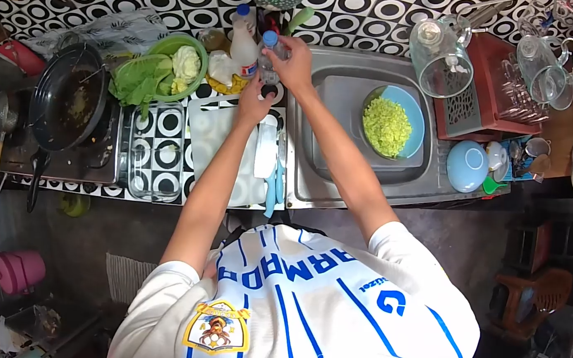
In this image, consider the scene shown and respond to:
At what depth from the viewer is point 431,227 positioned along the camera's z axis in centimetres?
169.7

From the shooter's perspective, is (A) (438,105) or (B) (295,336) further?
(A) (438,105)

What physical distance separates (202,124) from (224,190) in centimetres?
33.7

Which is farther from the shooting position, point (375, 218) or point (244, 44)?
point (244, 44)

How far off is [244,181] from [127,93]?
1.329 ft

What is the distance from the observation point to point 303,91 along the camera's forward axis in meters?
0.488

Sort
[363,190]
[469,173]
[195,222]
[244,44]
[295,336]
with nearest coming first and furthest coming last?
[295,336]
[195,222]
[363,190]
[244,44]
[469,173]

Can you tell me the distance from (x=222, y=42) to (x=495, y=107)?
2.666 feet

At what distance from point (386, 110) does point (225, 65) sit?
462 millimetres

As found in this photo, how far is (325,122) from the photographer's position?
1.543ft

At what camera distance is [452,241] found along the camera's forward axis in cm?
175.4

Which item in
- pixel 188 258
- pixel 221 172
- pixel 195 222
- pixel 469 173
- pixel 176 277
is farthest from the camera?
pixel 469 173

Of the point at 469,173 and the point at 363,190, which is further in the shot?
the point at 469,173

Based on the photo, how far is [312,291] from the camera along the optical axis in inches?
12.24

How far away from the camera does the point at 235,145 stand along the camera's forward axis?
1.677ft

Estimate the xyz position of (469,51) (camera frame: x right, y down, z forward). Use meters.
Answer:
(0.544, -0.341, 0.525)

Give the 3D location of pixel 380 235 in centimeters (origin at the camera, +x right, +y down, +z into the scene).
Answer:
(14.2, 8.7, 35.9)

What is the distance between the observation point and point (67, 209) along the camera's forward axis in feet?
3.843

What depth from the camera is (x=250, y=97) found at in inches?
22.99

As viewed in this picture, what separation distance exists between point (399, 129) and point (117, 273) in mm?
1845

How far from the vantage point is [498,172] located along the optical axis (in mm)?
783

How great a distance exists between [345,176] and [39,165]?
0.750 meters

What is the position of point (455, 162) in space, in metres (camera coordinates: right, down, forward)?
(0.598, -0.039, 0.751)
